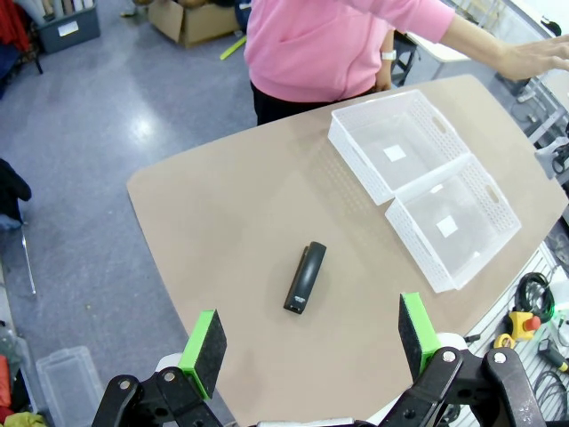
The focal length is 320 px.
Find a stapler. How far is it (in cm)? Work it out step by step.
Position in the image: (305, 277)
Edge pixels: (292, 312), (317, 242)
Span in the image = √((317 − 292)² + (312 − 242)²) = 74 px
Physical span ≈ 12.0 cm
Depth = focal length × physical span / span in the image = 320 × 12.0 / 74 = 51.9 cm
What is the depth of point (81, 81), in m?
1.807
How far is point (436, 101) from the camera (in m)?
0.851
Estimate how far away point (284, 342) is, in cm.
50.0
